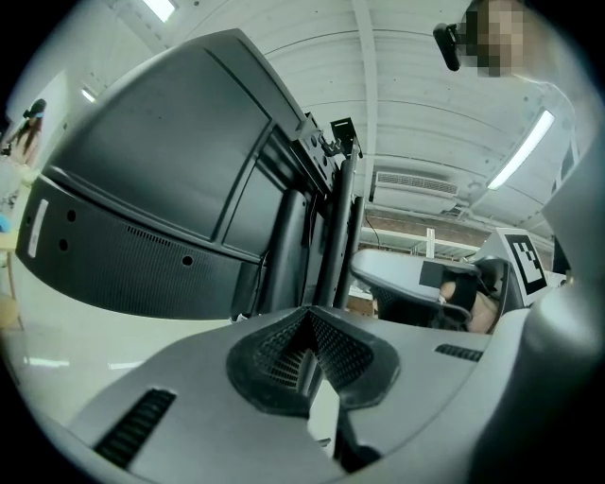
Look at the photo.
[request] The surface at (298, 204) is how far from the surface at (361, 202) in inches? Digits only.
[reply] 15.0
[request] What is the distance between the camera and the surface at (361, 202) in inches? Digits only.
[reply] 24.1
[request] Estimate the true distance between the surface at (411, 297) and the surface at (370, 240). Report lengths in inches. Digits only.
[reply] 95.7
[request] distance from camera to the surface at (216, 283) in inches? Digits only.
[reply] 7.4
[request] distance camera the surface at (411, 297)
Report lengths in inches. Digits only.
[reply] 3.4
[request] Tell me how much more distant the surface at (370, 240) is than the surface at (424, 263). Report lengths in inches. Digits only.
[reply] 87.1
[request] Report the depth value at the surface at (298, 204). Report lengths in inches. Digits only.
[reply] 14.0
